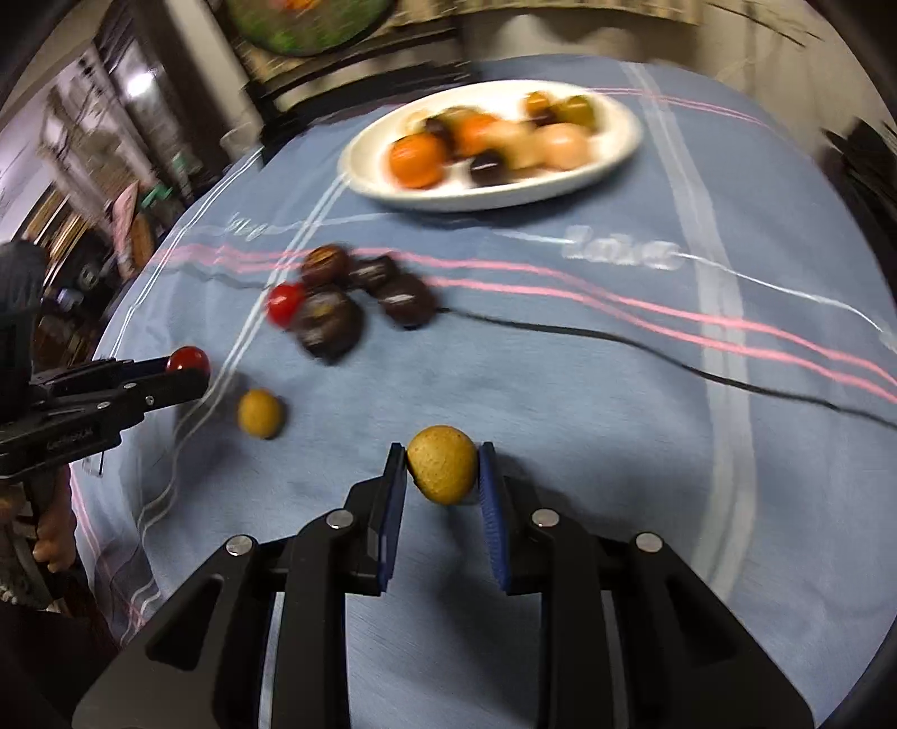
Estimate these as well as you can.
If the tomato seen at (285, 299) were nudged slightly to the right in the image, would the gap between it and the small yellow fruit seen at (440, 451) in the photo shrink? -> yes
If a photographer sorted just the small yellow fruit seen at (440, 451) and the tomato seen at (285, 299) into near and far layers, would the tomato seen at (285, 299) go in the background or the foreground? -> the background
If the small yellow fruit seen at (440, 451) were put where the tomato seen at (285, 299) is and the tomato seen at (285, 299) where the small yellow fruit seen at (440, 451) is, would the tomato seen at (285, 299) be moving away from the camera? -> no
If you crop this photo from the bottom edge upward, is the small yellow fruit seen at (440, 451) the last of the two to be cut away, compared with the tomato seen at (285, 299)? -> no
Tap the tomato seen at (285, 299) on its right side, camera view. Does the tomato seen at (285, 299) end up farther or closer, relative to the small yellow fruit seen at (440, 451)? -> farther
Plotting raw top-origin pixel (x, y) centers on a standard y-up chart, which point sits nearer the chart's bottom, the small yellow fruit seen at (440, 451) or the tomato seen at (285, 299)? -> the tomato
